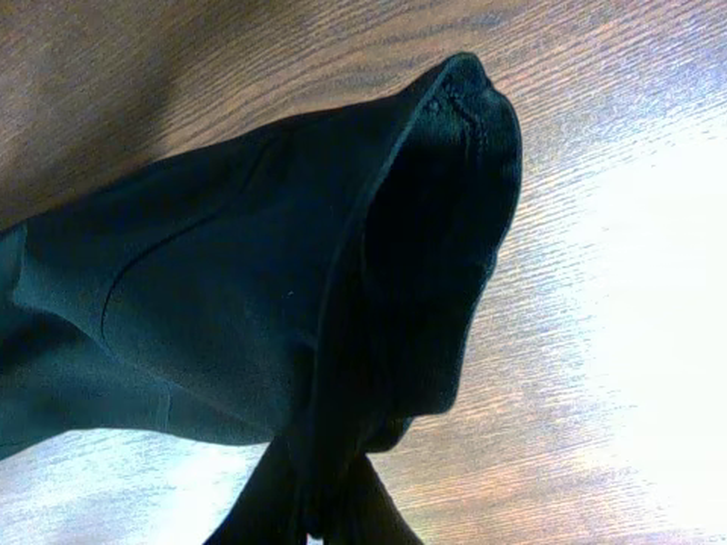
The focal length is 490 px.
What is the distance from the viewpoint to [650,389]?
0.260m

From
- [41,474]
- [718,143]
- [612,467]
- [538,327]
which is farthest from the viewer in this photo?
[41,474]

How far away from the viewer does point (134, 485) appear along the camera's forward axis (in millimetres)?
355

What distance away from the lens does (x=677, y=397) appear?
0.260 m

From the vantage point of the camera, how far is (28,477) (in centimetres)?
37.3

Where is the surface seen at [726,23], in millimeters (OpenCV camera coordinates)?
(134, -93, 196)

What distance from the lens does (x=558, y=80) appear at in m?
0.210

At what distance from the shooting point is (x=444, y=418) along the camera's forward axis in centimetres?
28.6

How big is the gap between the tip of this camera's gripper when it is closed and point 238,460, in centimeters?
26.1

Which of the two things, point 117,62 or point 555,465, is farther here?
point 555,465

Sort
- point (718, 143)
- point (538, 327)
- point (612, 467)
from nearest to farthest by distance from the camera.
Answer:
point (718, 143) < point (538, 327) < point (612, 467)

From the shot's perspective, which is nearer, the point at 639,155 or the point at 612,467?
the point at 639,155

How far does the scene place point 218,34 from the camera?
21.9 cm

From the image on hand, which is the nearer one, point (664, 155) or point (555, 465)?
point (664, 155)

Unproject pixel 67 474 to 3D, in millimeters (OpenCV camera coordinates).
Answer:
(-234, 160, 364)

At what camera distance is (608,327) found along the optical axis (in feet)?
0.821

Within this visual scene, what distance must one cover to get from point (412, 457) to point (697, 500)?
15.1 centimetres

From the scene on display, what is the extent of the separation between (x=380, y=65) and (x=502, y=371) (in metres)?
0.166

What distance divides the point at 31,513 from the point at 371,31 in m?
0.462

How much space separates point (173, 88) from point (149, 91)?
1.3 centimetres

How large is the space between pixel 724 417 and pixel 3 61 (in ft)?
1.343

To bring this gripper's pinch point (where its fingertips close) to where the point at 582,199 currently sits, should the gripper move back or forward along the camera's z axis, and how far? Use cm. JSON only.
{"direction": "forward", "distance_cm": 13.4}

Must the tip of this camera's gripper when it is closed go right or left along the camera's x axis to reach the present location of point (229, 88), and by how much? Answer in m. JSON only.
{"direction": "left", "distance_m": 0.054}

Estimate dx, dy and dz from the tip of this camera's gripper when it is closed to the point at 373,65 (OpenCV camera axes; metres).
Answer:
(0.014, -0.125, 0.122)

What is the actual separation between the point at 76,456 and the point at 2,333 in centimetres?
13.2

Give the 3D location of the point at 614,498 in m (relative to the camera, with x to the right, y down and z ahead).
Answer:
(0.140, 0.128, 0.291)

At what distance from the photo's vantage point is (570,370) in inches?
10.33
